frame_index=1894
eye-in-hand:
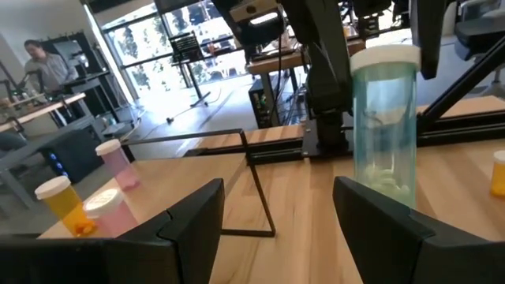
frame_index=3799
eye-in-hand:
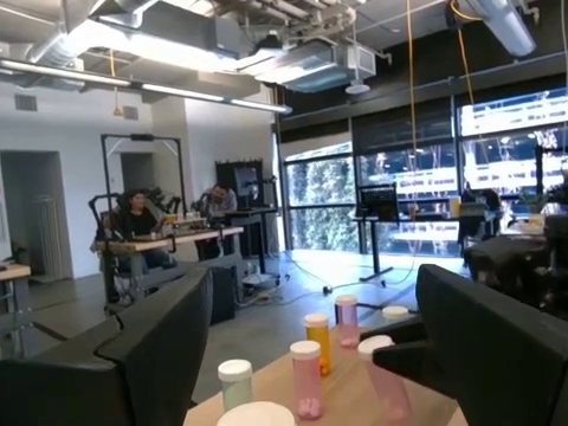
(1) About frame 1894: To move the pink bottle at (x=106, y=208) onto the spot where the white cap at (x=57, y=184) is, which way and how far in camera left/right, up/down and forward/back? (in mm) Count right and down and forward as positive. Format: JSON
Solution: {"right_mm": -81, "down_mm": -8, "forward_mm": 57}
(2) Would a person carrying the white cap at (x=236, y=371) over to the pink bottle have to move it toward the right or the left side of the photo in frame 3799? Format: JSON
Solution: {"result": "right"}
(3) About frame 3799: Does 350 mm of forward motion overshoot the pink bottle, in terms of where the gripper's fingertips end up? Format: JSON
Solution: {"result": true}
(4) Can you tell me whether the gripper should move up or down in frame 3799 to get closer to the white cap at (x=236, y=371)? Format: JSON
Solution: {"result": "down"}
